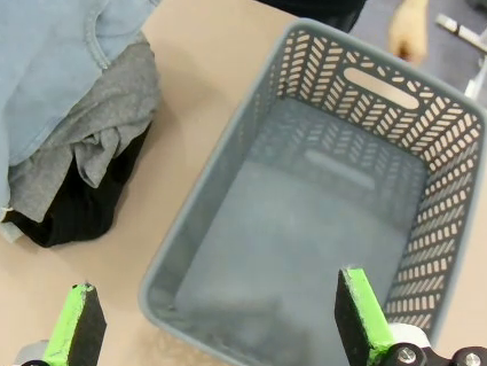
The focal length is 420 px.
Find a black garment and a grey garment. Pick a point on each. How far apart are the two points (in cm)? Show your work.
Black garment: pixel (81, 212), depth ≈ 39.4 cm
Grey garment: pixel (115, 113), depth ≈ 36.6 cm
Offset across the image ≈ 10.1 cm
Depth offset = 39.4 - 36.6 = 2.8 cm
Total distance = sqrt(offset across the image^2 + depth offset^2) = sqrt(10.1^2 + 2.8^2) = 10.5 cm
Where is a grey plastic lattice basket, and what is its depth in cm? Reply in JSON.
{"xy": [328, 174], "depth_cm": 45.0}
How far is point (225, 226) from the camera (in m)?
0.43
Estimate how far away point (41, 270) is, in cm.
41.2
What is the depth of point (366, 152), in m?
0.46
